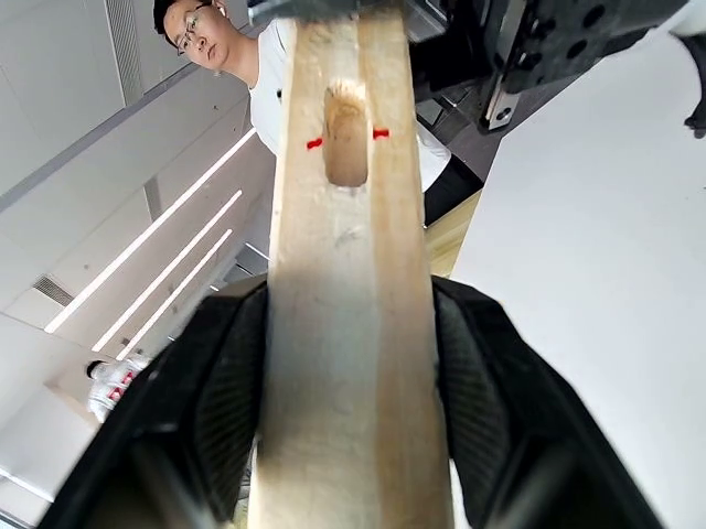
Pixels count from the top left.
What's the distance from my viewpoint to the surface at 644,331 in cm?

31 cm

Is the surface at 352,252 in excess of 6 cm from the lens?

yes

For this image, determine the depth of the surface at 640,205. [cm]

41 cm

